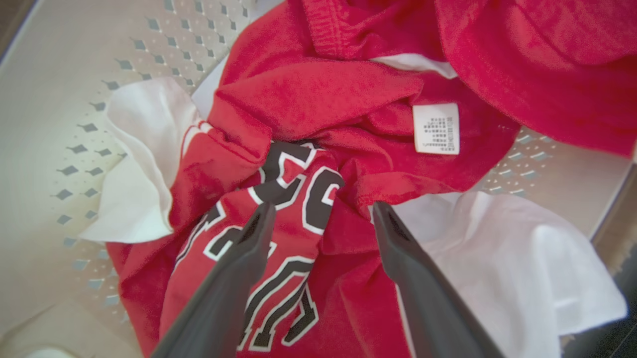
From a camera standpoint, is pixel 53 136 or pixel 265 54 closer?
pixel 53 136

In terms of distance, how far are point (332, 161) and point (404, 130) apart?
47 mm

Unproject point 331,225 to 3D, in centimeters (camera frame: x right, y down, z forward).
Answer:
(0.7, 2.0, 13.4)

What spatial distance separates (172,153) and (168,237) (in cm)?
5.1

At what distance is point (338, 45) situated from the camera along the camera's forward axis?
5.36 inches

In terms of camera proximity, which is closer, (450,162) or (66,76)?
(66,76)

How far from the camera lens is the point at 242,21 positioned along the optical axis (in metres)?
0.17

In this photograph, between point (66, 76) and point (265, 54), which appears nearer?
point (66, 76)

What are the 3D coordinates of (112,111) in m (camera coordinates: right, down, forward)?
(-0.115, -0.044, 0.130)

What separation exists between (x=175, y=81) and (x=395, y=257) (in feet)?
0.56

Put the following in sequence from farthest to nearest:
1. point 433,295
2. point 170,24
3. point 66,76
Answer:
point 170,24, point 66,76, point 433,295

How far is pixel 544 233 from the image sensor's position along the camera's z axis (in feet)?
0.28

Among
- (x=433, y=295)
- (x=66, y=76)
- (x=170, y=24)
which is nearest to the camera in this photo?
(x=433, y=295)

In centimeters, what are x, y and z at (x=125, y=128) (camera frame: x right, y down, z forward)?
(-11.0, -3.5, 13.4)

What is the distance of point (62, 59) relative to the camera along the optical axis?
98 mm

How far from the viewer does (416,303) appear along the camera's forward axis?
6.8 cm

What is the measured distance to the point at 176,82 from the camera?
0.512 ft

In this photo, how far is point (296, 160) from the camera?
0.434 ft

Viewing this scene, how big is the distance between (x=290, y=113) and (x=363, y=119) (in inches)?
1.67

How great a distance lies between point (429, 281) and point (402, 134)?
0.10m

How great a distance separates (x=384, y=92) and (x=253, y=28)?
0.09 meters

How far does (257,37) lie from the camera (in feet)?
0.48

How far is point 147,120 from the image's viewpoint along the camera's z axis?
0.14 metres
